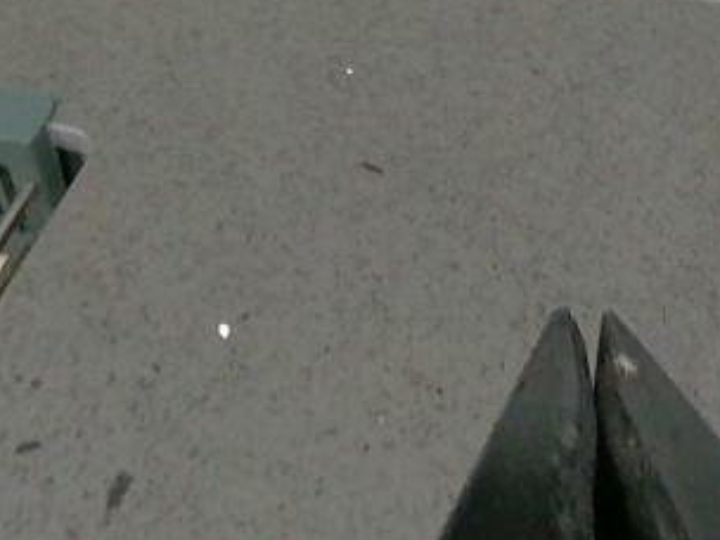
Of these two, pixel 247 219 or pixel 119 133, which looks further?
pixel 119 133

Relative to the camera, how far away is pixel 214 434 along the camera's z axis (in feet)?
1.154

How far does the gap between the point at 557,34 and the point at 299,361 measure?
0.256 m

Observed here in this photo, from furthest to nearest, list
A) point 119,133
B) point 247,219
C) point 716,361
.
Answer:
point 119,133
point 247,219
point 716,361

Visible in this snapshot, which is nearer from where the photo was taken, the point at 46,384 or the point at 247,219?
the point at 46,384

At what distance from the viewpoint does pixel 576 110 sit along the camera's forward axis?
1.542 feet

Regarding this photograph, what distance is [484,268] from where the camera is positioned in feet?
1.314

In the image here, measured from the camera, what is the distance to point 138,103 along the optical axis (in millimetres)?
477

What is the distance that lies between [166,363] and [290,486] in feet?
0.233

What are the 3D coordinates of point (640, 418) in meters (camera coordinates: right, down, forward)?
(0.024, 0.013, 0.080)

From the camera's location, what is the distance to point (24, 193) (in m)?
0.458

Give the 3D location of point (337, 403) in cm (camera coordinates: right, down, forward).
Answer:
(-0.7, 4.8, 35.9)

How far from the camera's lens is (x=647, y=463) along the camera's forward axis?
75 millimetres

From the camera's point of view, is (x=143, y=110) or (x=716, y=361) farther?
(x=143, y=110)

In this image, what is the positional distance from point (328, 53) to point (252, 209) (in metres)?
0.120

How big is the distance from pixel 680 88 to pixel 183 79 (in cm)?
26.0

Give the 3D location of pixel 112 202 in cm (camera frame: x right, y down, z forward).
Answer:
(-10.7, -3.1, 43.0)

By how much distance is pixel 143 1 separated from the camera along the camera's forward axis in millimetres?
535

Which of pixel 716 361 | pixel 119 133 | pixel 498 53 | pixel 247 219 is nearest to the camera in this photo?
pixel 716 361

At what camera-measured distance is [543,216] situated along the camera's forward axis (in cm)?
42.0

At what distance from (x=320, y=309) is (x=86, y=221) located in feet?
0.372

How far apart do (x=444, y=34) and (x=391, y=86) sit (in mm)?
56

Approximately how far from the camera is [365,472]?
0.340 metres
